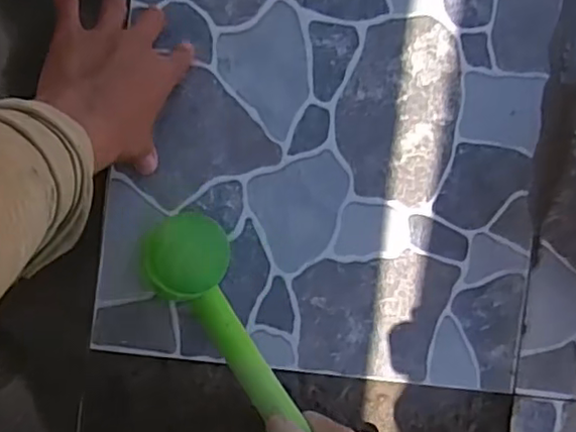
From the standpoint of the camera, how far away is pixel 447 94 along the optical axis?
2.076ft

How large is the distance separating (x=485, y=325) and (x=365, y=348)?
0.125 m

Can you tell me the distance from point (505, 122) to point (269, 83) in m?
0.232

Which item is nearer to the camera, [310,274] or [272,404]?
[272,404]

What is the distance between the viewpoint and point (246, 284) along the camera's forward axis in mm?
555

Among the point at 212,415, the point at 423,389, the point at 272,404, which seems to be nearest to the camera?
the point at 272,404

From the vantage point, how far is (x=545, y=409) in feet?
2.065

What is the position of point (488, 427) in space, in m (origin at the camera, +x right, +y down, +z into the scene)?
(0.196, 0.211, 0.617)

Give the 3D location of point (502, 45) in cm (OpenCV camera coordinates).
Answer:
(19.7, -15.2, 65.4)

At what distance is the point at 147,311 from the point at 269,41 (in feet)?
0.850

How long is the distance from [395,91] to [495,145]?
0.361ft

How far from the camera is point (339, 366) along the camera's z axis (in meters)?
0.570

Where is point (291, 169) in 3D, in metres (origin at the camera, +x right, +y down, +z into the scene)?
(0.000, -0.038, 0.580)

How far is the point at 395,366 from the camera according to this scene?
58.8 cm

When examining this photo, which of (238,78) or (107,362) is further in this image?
(238,78)

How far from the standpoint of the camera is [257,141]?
1.886 ft

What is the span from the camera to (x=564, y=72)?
2.189 ft

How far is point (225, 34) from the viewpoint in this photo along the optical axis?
575 millimetres

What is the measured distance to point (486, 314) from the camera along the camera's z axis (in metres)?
0.624

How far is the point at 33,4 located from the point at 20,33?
27 mm

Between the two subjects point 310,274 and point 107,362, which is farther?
point 310,274

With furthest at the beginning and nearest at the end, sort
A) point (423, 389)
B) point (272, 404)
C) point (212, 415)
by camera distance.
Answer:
1. point (423, 389)
2. point (212, 415)
3. point (272, 404)

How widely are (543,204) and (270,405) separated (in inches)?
13.60
